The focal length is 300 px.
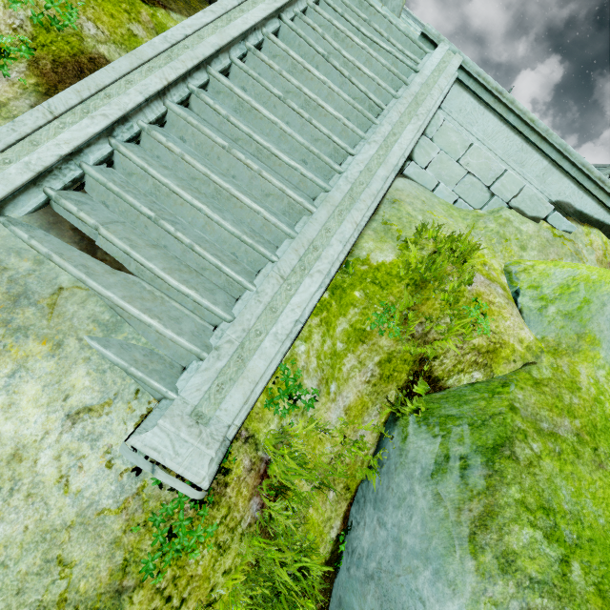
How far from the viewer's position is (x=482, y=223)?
5688 millimetres

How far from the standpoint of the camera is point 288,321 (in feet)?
9.59

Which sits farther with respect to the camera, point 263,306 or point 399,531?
point 399,531

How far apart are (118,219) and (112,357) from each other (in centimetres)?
138

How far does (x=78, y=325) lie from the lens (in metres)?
2.49

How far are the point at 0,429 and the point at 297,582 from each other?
2.96 metres

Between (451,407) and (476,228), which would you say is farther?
(476,228)

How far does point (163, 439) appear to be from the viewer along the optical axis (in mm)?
2264

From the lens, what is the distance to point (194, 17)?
3658 mm

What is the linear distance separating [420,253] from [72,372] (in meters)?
4.29

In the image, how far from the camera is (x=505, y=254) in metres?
5.43

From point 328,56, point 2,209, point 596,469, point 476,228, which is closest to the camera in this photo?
point 2,209

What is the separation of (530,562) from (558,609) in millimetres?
306

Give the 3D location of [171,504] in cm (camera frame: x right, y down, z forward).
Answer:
(-106, 159, 242)

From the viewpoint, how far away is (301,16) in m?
4.54

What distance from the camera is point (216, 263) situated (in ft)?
9.92

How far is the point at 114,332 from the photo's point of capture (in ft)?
8.61

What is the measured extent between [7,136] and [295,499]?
439 cm

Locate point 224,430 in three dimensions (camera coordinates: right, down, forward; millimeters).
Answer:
(-646, 1005, 2445)

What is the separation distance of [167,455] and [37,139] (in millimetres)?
2942

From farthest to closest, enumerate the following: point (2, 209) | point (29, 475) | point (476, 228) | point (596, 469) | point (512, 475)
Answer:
point (476, 228)
point (596, 469)
point (512, 475)
point (2, 209)
point (29, 475)

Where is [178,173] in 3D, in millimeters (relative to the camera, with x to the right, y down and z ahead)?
(-1382, -1434, 3338)

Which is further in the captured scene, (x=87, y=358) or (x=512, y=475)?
(x=512, y=475)
